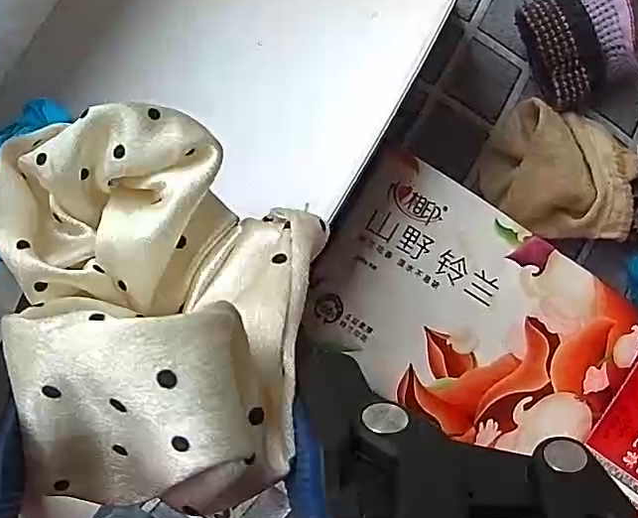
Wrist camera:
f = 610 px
Prompt: Of the spot at 329,1 and the spot at 374,343, which lies nearer to the camera?
Response: The spot at 374,343.

Prompt: Which is nearer to us in this shot, the spot at 498,192 or the spot at 62,374?
Response: The spot at 62,374.

Prompt: Report the point-to-point distance between the spot at 374,343 and the spot at 329,1. A rough figure will do.
Response: Approx. 18 cm.

Prompt: I need to know which is nearer the camera, the spot at 172,259 or the spot at 171,43.
Response: The spot at 172,259.

Prompt: The spot at 22,152 is less than 8 cm from camera, true? (yes/no)
Response: No.

Prompt: Let me check the distance from the spot at 62,374 to the spot at 172,259. A rough figure will do.
Response: Approx. 3 cm.

Prompt: How far apart, point to point, are the spot at 22,152 and the spot at 498,192? A rough figure will do.
Response: Approx. 24 cm.

